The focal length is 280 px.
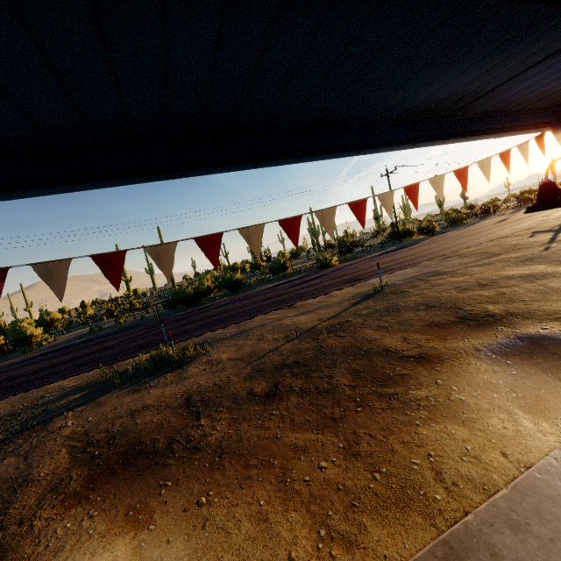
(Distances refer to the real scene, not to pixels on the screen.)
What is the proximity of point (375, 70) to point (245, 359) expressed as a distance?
6.81m

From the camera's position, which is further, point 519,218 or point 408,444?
point 519,218

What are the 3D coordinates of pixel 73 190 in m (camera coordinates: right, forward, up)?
(-2.12, 2.88, 0.92)

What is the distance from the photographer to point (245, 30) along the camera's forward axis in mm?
1754

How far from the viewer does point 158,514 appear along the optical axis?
349 cm

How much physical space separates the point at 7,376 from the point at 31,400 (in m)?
5.89

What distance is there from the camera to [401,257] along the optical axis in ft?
62.0

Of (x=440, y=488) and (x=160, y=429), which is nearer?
(x=440, y=488)

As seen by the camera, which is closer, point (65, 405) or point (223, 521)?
point (223, 521)

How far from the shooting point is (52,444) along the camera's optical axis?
5633 mm

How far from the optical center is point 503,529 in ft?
7.82

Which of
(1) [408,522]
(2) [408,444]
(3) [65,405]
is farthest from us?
(3) [65,405]

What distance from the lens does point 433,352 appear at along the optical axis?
228 inches

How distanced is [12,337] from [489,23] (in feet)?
85.7

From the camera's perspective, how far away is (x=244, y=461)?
13.4 feet

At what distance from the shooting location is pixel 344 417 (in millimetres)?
4523

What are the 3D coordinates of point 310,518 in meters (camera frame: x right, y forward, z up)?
(0.33, 3.03, -2.57)

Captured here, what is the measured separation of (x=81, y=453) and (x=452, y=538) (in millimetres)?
5913

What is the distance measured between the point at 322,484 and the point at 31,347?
903 inches

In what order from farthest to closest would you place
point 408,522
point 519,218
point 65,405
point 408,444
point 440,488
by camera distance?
point 519,218 → point 65,405 → point 408,444 → point 440,488 → point 408,522

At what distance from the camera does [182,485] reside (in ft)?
12.7

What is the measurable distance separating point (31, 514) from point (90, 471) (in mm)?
786

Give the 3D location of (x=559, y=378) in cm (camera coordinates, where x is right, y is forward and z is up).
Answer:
(433, 435, -151)
